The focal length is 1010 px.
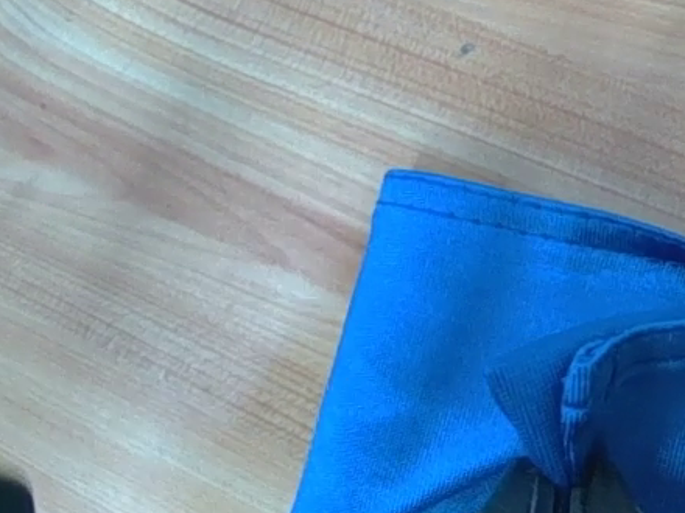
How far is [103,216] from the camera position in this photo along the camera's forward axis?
0.224 meters

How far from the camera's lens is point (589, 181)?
0.589 ft

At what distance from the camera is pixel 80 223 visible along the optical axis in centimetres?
22.6

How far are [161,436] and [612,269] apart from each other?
9.8 centimetres

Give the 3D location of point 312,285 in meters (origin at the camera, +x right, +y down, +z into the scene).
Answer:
(-0.005, 0.006, 0.201)

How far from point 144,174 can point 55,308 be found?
34 mm

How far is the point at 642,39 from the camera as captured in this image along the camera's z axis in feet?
0.588

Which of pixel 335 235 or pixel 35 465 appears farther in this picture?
pixel 35 465

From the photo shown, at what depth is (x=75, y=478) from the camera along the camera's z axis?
218mm

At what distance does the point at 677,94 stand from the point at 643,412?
6.3cm

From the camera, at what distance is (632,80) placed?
0.587ft

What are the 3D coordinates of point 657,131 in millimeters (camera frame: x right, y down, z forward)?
(56, -23, 175)

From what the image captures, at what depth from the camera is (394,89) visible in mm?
199

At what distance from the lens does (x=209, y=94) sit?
0.710ft

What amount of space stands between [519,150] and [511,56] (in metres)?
0.018

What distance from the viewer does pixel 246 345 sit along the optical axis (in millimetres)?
205

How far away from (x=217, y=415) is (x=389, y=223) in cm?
5.4

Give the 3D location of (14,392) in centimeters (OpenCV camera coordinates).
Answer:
(-6.7, 2.9, 22.7)

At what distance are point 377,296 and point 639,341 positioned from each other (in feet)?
0.177
